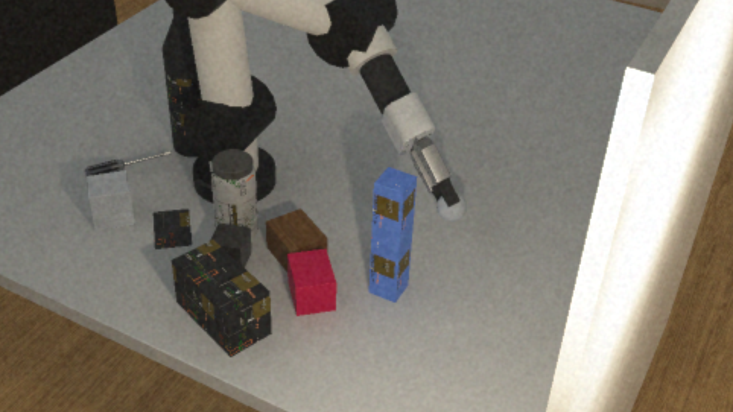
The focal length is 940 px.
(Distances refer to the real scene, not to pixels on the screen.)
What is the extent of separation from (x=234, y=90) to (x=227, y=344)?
1.234ft

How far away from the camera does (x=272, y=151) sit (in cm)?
157.0

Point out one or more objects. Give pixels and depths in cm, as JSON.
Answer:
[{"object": "card", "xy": [172, 228], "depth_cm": 140.7}, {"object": "jar", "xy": [234, 189], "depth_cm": 131.5}, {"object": "box", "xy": [222, 297], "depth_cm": 118.7}, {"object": "screwdriver", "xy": [119, 164], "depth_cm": 150.1}]

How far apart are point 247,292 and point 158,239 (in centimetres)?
25.4

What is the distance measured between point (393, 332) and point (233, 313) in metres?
0.222

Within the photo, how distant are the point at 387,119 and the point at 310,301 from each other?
0.928ft

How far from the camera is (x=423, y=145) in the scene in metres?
1.300

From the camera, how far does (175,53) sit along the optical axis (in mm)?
1431

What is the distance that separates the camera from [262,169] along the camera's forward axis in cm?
147.2

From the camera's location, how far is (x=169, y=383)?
227.4cm

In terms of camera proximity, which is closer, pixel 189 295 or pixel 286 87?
pixel 189 295

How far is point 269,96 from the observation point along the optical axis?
1426 millimetres

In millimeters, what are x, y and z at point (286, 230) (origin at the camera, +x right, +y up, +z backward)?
(-114, -35, -1336)

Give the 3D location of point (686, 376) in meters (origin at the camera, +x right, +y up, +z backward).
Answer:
(0.798, -0.425, -2.344)

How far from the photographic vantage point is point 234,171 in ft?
4.273

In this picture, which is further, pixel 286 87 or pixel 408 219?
pixel 286 87

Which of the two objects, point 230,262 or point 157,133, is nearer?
point 230,262

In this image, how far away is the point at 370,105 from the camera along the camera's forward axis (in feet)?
5.538
